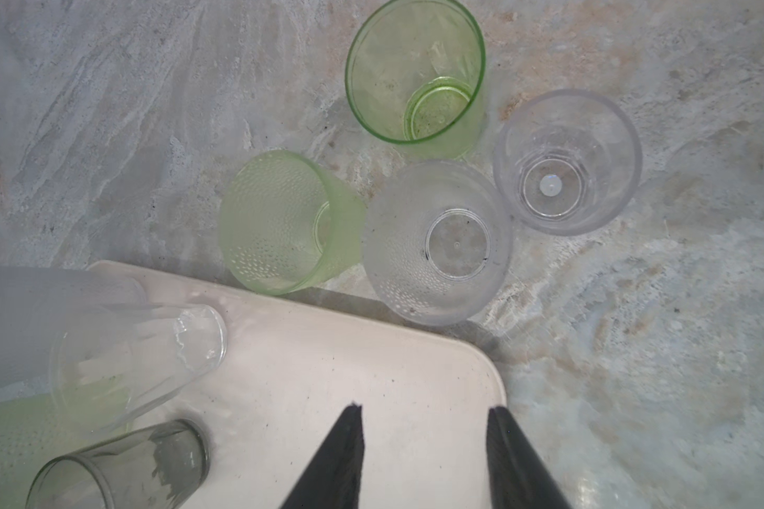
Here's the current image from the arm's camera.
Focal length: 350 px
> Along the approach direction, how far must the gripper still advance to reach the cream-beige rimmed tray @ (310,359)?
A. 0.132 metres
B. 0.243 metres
A
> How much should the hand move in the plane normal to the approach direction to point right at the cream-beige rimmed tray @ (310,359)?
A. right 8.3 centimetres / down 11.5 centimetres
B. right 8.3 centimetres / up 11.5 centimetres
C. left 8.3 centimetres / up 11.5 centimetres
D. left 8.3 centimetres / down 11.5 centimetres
D
